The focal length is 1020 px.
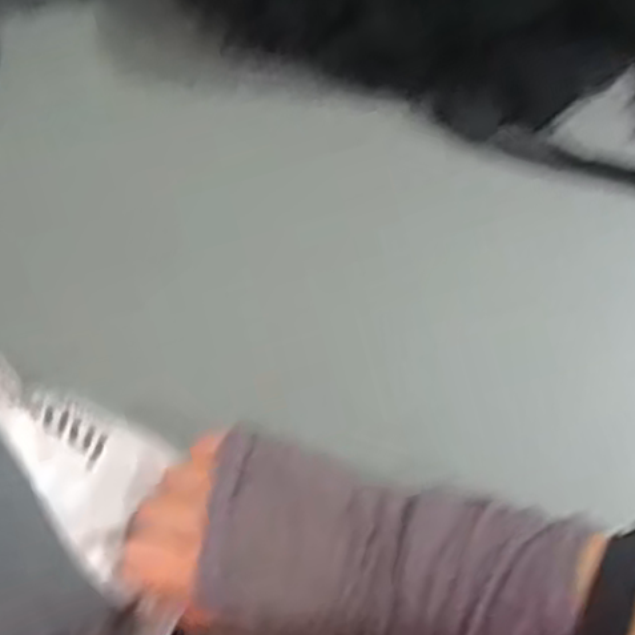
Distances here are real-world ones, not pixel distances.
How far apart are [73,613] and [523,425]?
272mm

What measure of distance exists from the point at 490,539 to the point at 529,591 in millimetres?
28

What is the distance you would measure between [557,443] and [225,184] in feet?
0.792

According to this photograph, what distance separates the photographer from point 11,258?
1.925 feet

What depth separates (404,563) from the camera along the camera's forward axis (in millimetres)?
424

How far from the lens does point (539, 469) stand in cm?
57.9

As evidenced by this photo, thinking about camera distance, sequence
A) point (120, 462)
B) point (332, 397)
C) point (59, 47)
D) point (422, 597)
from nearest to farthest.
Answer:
point (422, 597)
point (120, 462)
point (332, 397)
point (59, 47)

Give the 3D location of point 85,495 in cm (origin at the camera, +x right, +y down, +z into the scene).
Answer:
(-10.9, 8.4, 46.8)

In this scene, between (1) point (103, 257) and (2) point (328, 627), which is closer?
(2) point (328, 627)

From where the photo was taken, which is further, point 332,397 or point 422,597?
point 332,397

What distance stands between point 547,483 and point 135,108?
12.76 inches

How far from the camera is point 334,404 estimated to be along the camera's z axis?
0.561 metres

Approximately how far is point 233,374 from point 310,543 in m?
0.155

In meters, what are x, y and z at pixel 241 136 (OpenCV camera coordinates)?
(-0.044, -0.102, 0.606)

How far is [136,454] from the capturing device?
49.6 cm

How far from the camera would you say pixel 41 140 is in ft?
2.010

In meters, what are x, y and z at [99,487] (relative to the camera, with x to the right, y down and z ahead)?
(-0.104, 0.081, 0.474)

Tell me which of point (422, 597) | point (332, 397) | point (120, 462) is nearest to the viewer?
point (422, 597)

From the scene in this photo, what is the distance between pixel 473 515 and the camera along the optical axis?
43.3cm

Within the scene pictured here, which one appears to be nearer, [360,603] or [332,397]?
[360,603]

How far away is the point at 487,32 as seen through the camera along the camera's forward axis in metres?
0.607

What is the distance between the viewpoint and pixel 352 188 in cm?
58.4

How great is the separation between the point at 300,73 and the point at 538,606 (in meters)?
0.343
